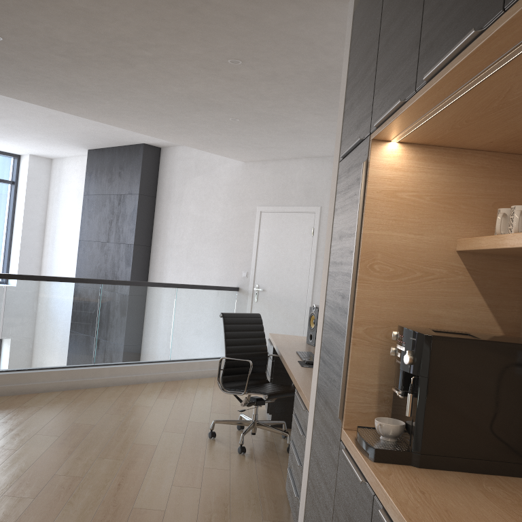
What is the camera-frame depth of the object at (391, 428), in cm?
190.5
